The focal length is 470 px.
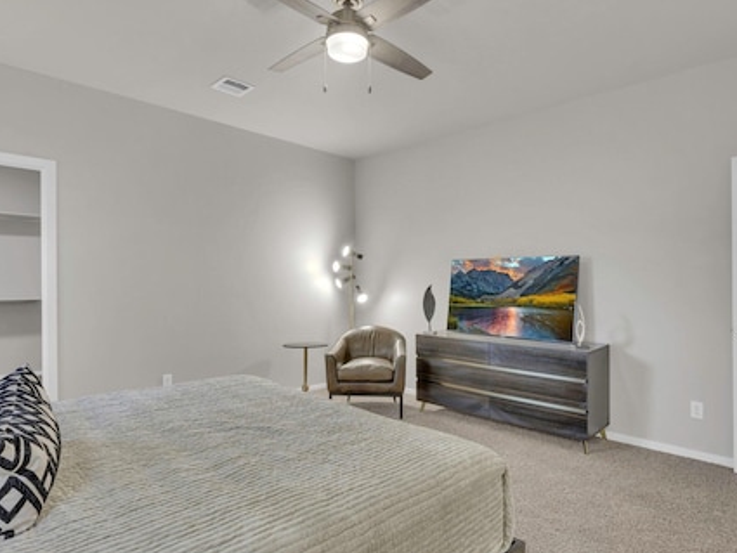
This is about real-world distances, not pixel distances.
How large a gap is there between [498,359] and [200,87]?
3.20 meters

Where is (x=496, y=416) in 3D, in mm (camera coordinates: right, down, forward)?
(1073, 1170, 3861)

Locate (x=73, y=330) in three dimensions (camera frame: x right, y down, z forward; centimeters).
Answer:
(-226, 42, 369)

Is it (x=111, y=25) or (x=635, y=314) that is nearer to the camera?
(x=111, y=25)

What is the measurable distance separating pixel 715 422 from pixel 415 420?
7.32 ft

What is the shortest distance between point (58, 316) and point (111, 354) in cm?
49

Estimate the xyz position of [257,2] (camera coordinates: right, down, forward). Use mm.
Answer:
(-589, -1465, 2563)

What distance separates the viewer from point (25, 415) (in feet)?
4.35

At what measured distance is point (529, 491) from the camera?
2.75 meters

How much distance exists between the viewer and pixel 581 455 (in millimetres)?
3303

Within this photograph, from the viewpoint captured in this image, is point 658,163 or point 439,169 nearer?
point 658,163

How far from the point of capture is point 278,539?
1092mm

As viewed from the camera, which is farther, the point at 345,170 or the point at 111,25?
the point at 345,170

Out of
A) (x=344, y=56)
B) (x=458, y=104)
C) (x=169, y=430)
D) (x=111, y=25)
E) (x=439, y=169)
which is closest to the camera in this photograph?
(x=169, y=430)

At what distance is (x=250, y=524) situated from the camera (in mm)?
1145

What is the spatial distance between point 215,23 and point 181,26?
0.73ft

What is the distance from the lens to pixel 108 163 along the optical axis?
3.86m

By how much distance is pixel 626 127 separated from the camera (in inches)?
142

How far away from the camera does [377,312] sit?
5.50m

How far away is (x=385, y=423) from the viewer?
195 centimetres

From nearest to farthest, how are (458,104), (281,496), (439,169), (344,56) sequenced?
(281,496) < (344,56) < (458,104) < (439,169)

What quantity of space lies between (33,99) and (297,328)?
2972 millimetres

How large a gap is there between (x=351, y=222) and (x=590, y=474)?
3732 millimetres
